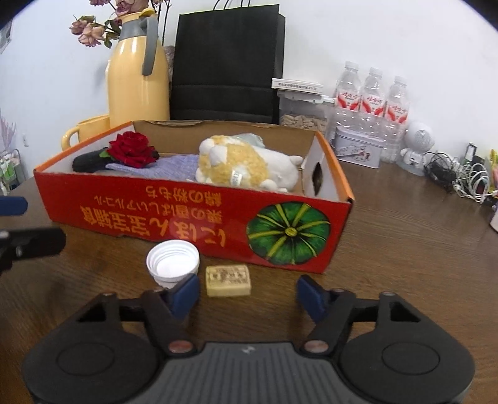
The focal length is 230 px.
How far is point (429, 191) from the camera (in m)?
0.381
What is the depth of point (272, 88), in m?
0.420
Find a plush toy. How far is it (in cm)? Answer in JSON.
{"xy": [230, 162], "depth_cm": 18.1}
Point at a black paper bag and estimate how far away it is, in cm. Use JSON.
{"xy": [229, 53], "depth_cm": 40.4}
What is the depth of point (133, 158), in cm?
23.0
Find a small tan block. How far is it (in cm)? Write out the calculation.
Position in the image: (225, 281)
Edges: (206, 281), (250, 279)
Size in the image = √((250 - 206)² + (281 - 279)²) = 44 px
Actual size ≈ 3.1 cm
Distance from the camera = focal length · actual size / size in the image = 230 · 3.1 / 44 = 16.2 cm
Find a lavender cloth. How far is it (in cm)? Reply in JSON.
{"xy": [161, 170], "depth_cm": 24.6}
